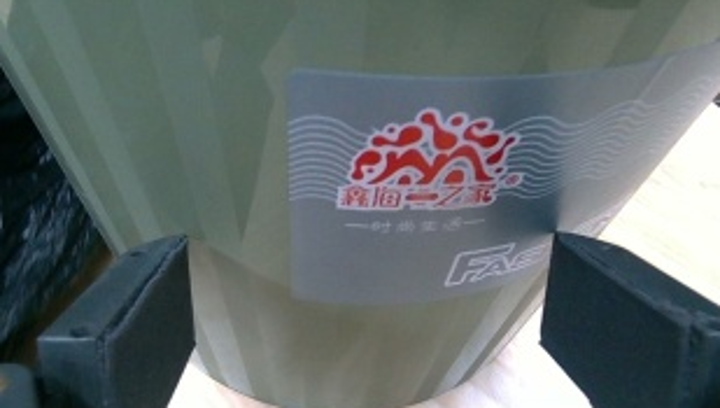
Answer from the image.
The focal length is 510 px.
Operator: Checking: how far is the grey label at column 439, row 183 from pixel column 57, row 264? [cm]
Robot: 16.3
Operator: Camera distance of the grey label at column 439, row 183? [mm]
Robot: 89
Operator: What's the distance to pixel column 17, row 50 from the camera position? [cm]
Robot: 8.7
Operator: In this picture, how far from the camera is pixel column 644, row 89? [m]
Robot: 0.086
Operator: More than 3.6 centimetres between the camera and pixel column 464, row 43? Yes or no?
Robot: yes
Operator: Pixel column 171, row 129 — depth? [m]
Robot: 0.085
